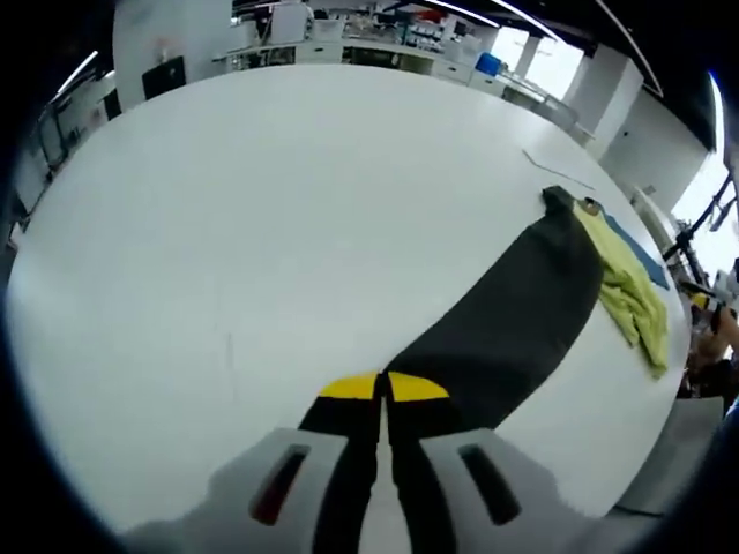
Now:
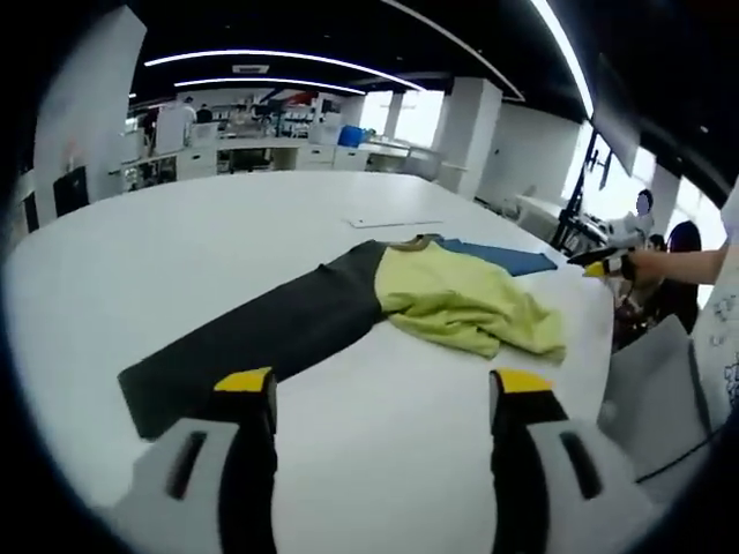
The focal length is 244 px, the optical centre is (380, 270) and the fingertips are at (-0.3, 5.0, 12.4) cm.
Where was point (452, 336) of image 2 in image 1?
[618, 311]
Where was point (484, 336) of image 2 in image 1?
[633, 325]
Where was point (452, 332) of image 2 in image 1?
[619, 308]
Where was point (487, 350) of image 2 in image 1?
[633, 339]
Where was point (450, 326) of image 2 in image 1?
[621, 302]
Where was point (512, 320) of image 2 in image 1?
[652, 323]
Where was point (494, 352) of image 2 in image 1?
[635, 343]
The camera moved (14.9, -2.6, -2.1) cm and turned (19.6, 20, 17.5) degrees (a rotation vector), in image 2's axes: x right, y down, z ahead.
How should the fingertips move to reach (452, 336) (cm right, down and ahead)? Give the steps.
In image 1: (618, 311)
Lens distortion: too large to triangulate
Depth by eye ≈ 28.7 cm
Right of the camera ≈ 8.9 cm
Down from the camera ≈ 8.2 cm
Offset = (right, down, depth) - fingertips = (8.9, 8.2, 28.7) - (-0.3, 5.0, 12.4) = (9.2, 3.2, 16.3) cm
Would closing now pinch that exact spot? no
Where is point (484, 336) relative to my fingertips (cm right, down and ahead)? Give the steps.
In image 1: (633, 325)
Lens distortion: too large to triangulate
Depth by eye ≈ 29.3 cm
Right of the camera ≈ 13.7 cm
Down from the camera ≈ 8.6 cm
Offset = (right, down, depth) - fingertips = (13.7, 8.6, 29.3) - (-0.3, 5.0, 12.4) = (14.0, 3.6, 16.9) cm
Would closing now pinch that exact spot? no
